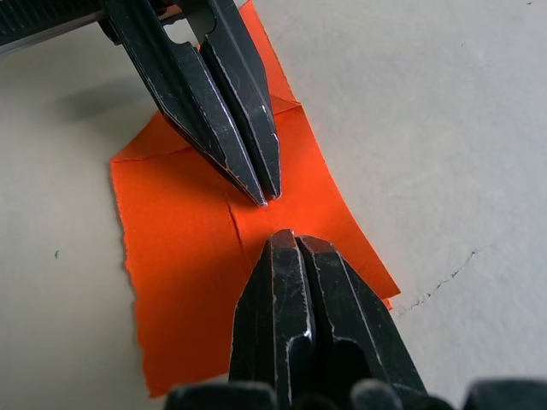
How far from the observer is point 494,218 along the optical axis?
0.119 metres

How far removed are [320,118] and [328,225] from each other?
4.5cm

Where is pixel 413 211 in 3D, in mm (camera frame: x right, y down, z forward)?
(50, 3, 119)

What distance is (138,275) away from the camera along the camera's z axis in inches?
4.12

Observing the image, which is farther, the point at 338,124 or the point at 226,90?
the point at 338,124

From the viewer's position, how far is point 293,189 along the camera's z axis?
11.9 cm

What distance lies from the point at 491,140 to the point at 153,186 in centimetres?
13.2

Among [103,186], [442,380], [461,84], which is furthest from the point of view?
[461,84]

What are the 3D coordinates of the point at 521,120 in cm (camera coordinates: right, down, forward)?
(10.3, -3.5, 13.8)

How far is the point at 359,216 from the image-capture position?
116mm

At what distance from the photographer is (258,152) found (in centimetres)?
10.5

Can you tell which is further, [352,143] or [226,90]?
[352,143]

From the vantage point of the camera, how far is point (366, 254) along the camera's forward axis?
11.1 centimetres

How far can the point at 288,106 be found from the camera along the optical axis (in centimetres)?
13.4

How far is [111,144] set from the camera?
0.405 ft

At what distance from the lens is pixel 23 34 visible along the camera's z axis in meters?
0.095

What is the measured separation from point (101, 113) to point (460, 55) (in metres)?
0.157

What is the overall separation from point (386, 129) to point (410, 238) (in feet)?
0.148

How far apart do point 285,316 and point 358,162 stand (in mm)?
79

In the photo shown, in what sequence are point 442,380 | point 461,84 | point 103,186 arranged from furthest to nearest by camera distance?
point 461,84, point 103,186, point 442,380

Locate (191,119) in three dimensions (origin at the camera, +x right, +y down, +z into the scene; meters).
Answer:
(-0.025, -0.025, 0.101)

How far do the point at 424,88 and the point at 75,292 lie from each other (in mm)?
152
